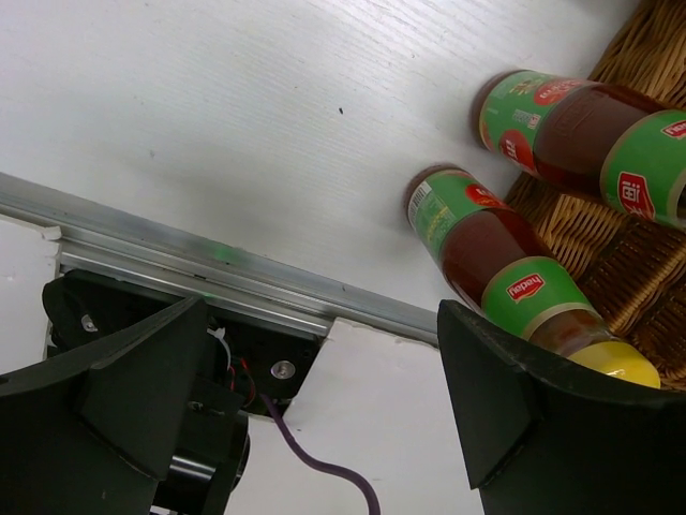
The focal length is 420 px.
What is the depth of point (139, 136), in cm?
26.2
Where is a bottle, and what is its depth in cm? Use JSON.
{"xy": [606, 144], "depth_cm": 16.6}
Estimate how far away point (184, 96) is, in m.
0.253
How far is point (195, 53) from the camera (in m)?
0.242
